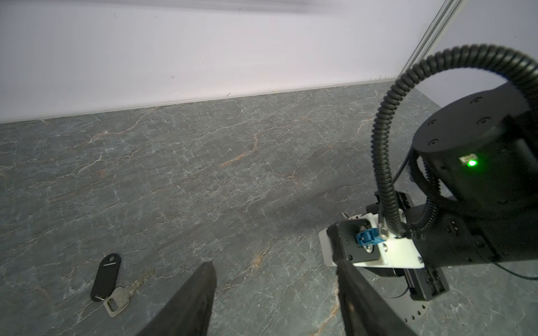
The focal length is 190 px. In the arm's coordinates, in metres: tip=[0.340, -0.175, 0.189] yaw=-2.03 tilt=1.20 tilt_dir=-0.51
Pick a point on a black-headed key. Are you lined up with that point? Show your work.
Black-headed key: pixel (112, 286)
Spot straight below the gripper: (251, 316)
Error right in the picture ~ -0.164 m
Error up in the picture ~ 0.026 m
Picture right, in the arm's axes = (cos(yaw), sin(yaw)) = (cos(-2.03), sin(-2.03)) = (-0.443, -0.896)
Picture up, in the arm's axes = (-sin(yaw), cos(yaw)) = (0.896, -0.443)
Move = error right * picture right + error up * picture up = -0.164 * (-0.443, -0.896) + 0.026 * (0.896, -0.443) = (0.096, 0.135) m
Target = tip + move = (0.340, -0.175) + (0.096, 0.135) = (0.436, -0.040) m
Length of the move = sqrt(0.096**2 + 0.135**2) = 0.166 m
Lined up (within 0.02 m)? 0.166 >= 0.02, so no
